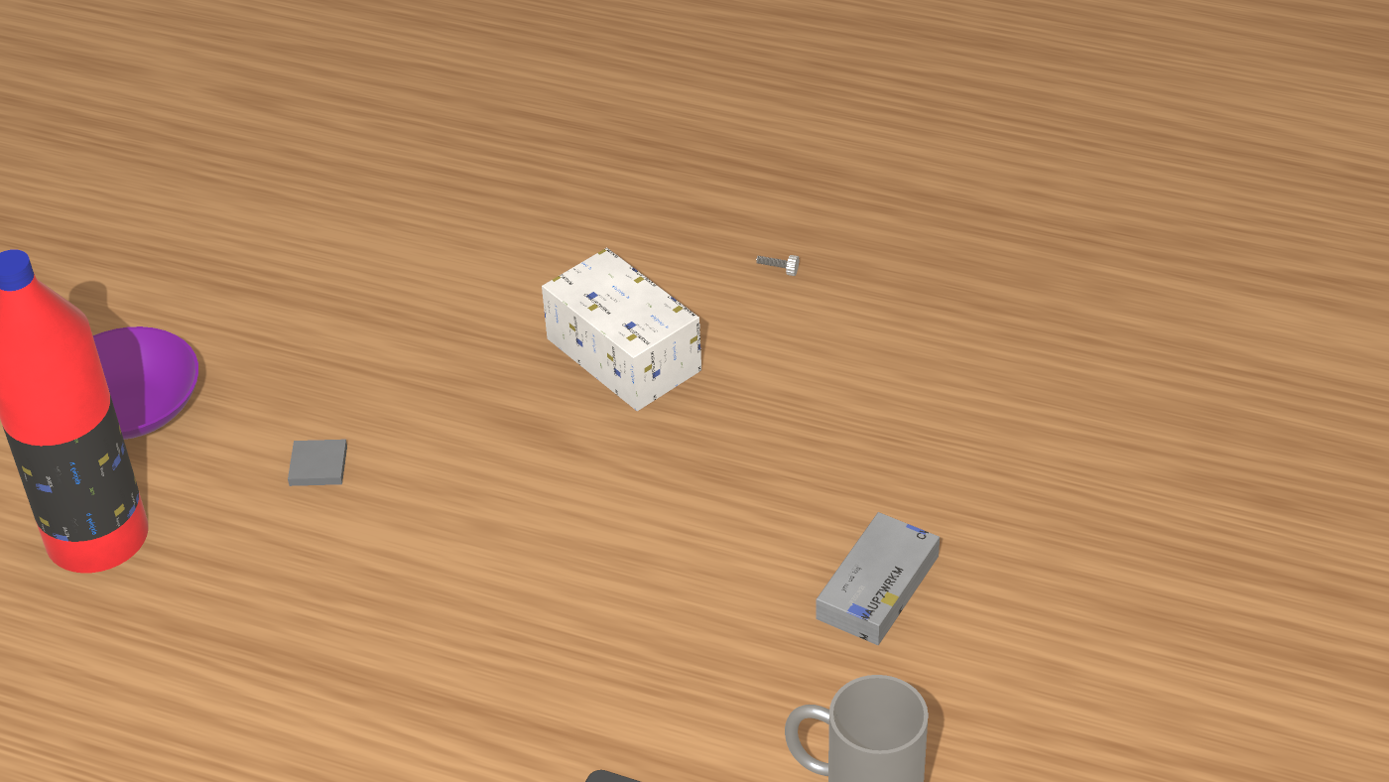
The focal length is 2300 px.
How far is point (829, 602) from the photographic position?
186.1 cm

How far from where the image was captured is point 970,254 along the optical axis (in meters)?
2.195

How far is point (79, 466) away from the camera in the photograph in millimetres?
1859

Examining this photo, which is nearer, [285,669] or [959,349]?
[285,669]

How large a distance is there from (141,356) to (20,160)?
1.179ft

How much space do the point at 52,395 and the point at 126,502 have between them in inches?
6.05

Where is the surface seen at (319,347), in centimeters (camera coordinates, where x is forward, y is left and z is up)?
(213.2, 34.7, 4.0)

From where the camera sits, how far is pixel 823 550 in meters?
1.936

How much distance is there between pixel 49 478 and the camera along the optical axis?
6.110 feet

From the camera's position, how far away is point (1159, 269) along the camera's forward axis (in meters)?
2.171

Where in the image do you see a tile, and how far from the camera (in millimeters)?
(317,462), 2015 millimeters

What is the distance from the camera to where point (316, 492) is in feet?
6.567

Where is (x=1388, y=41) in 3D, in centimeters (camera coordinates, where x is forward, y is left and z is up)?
(241.2, -72.7, 36.6)

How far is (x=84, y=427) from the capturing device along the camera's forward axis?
1838mm

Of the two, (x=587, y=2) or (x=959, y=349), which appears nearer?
(x=959, y=349)

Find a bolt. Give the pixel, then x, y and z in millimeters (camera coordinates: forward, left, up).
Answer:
(775,262), at (2178, -76, 122)

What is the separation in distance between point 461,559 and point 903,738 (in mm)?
427

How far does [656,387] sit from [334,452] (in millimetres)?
290
